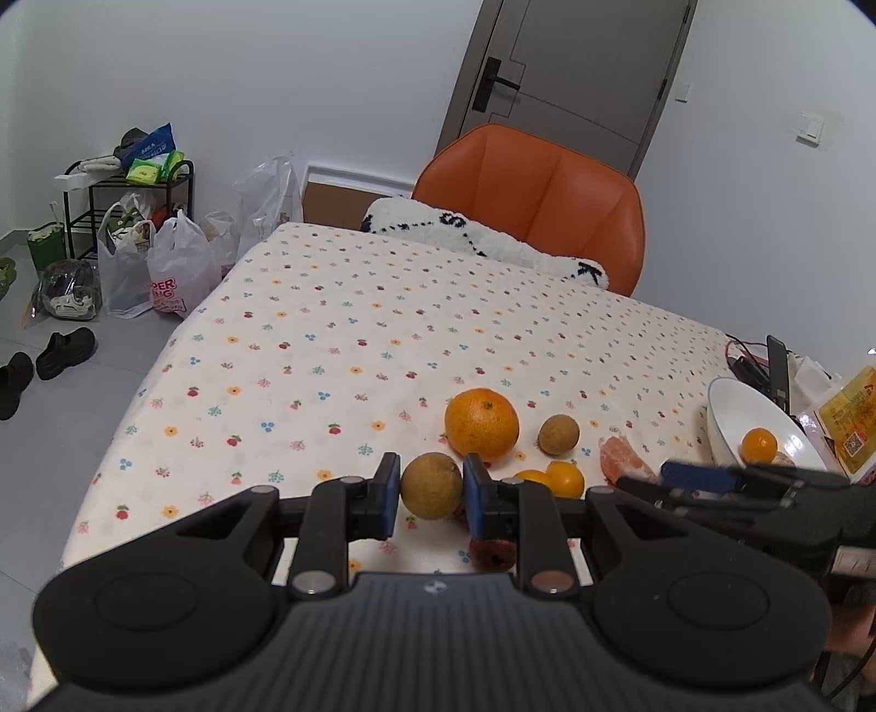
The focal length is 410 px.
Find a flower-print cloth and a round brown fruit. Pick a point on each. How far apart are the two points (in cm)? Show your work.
Flower-print cloth: at (333, 347), depth: about 27.7 cm
Round brown fruit: at (430, 488), depth: about 14.0 cm
Offset in the image plane: about 8.9 cm
Depth offset = 27.7 - 14.0 = 13.7 cm
Distance = sqrt(offset in the image plane^2 + depth offset^2) = sqrt(8.9^2 + 13.7^2) = 16.3 cm
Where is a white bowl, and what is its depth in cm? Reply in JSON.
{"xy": [737, 409], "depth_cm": 33.6}
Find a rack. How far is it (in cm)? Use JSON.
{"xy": [168, 186], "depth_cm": 118.9}
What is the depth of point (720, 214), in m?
1.066
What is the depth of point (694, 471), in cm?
21.3
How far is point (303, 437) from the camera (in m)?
0.211
